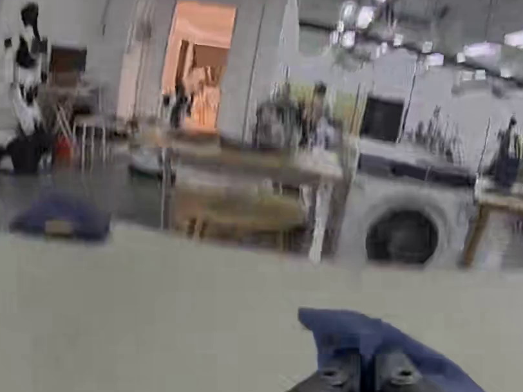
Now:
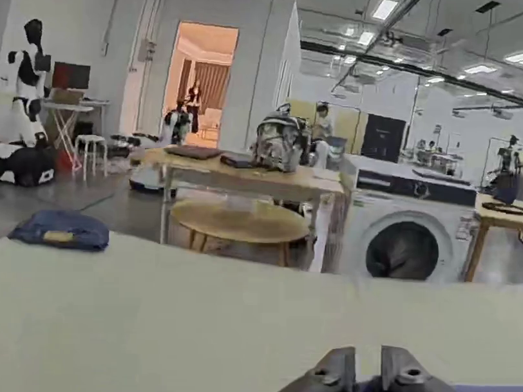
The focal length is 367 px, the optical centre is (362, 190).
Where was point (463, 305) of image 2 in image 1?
[462, 293]
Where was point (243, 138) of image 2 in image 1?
[241, 120]
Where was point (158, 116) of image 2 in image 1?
[156, 100]
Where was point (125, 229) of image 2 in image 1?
[125, 217]
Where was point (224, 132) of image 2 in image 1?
[222, 115]
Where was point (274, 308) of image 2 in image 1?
[275, 297]
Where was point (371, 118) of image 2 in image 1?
[370, 99]
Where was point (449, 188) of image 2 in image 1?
[448, 172]
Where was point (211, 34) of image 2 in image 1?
[209, 14]
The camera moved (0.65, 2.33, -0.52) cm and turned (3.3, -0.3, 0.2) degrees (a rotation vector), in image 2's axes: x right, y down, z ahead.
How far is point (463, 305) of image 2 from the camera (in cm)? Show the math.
In image 1: (462, 293)
Lens distortion: too large to triangulate
Depth by eye ≈ 104.4 cm
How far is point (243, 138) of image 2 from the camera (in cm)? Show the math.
In image 1: (241, 120)
Lens distortion: too large to triangulate
Depth by eye ≈ 617.2 cm
